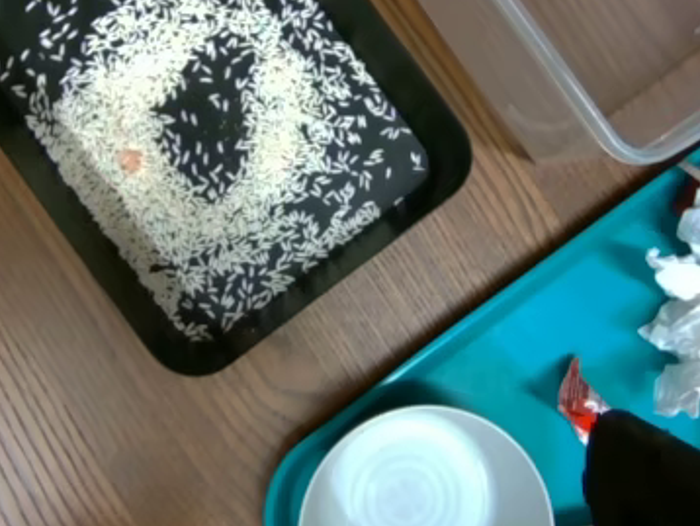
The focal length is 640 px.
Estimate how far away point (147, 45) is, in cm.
34.5
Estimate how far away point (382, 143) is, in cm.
34.9
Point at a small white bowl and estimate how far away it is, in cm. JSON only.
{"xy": [427, 491], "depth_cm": 33.9}
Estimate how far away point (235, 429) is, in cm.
34.1
